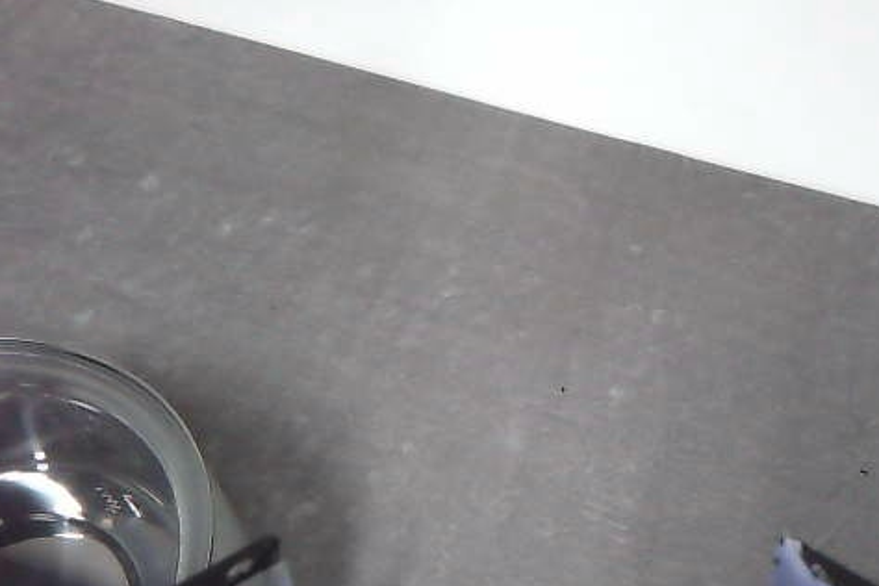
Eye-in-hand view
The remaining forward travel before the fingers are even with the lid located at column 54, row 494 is 30.4 centimetres.
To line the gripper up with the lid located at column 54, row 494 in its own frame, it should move 26.7 centimetres to the left and 14.9 centimetres down.
